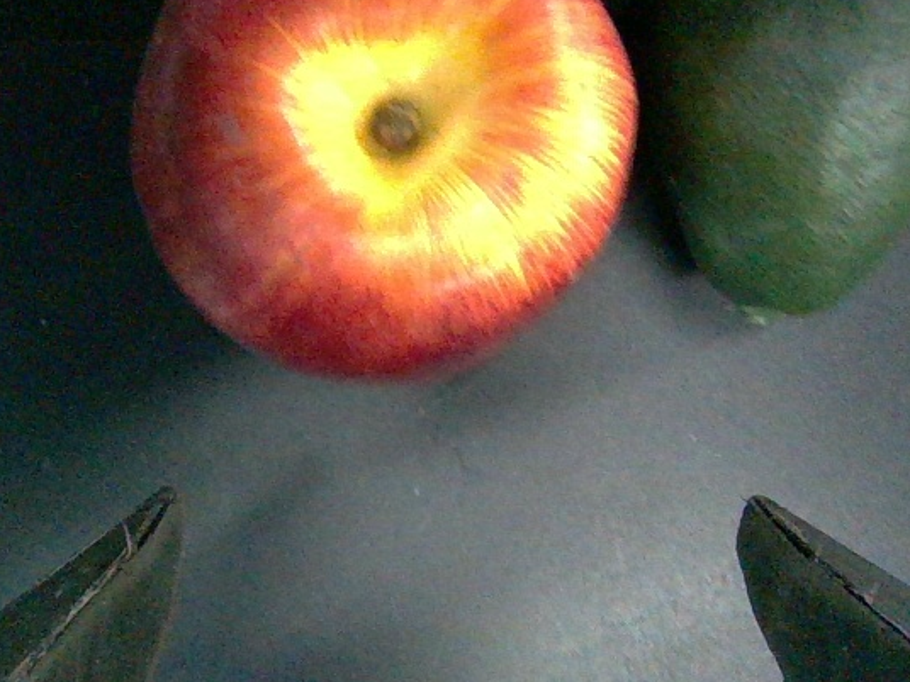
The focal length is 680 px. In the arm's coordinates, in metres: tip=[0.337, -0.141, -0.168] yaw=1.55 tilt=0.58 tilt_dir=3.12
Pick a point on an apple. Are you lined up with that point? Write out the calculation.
Apple: at (384, 155)
Spot straight below the gripper: (436, 476)
Error right in the image ~ -0.012 m
Error up in the image ~ 0.050 m
Image right, in the arm's axes = (cos(yaw), sin(yaw)) = (cos(1.55), sin(1.55)) = (0.021, 1.000)
Image up, in the arm's axes = (-sin(yaw), cos(yaw)) = (-1.000, 0.021)
Move = error right * image right + error up * image up = -0.012 * (0.021, 1.000) + 0.050 * (-1.000, 0.021) = (-0.050, -0.011) m
Goal = tip + move = (0.337, -0.141) + (-0.050, -0.011) = (0.287, -0.152) m
Length of the move = sqrt((-0.050)**2 + (-0.011)**2) = 0.051 m
Lined up (within 0.02 m)? 0.051 >= 0.02, so no
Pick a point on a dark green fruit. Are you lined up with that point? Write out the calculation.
Dark green fruit: at (803, 121)
Spot straight below the gripper: (436, 476)
Error right in the image ~ 0.061 m
Error up in the image ~ 0.066 m
Image right, in the arm's axes = (cos(yaw), sin(yaw)) = (cos(1.55), sin(1.55)) = (0.021, 1.000)
Image up, in the arm's axes = (-sin(yaw), cos(yaw)) = (-1.000, 0.021)
Move = error right * image right + error up * image up = 0.061 * (0.021, 1.000) + 0.066 * (-1.000, 0.021) = (-0.065, 0.062) m
Goal = tip + move = (0.337, -0.141) + (-0.065, 0.062) = (0.272, -0.079) m
Length of the move = sqrt((-0.065)**2 + 0.062**2) = 0.090 m
Lined up (within 0.02 m)? 0.090 >= 0.02, so no
